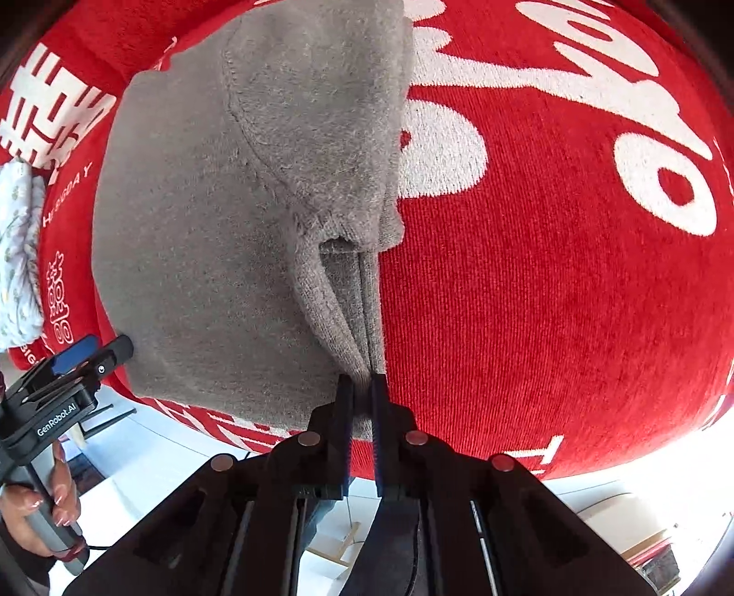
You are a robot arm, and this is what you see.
Input: Would you say point <432, 173> sits under 4 centimetres away from the camera? Write 1 for yes and 0 for no.
Output: 0
Input: Depth to point <381, 320>, please. Report lengths in cm. Digits only.
Output: 12.7
Input: How far is point <139, 317> from me, looking through this camera in cm? Digits only.
Output: 14.6
Input: I need to know: is point <260, 355> over 6 centimetres from the camera? Write 1 for yes and 0 for no.
Output: 1
Input: Tell me the distance between the camera and point <463, 358>. Report lengths in cm. Digits only.
Output: 12.4
Input: distance camera point <428, 291>
Report lengths in cm. Digits only.
Output: 11.7
Input: How far does point <139, 317> sit from point <260, 355> in cm? Digits only.
Output: 10.2
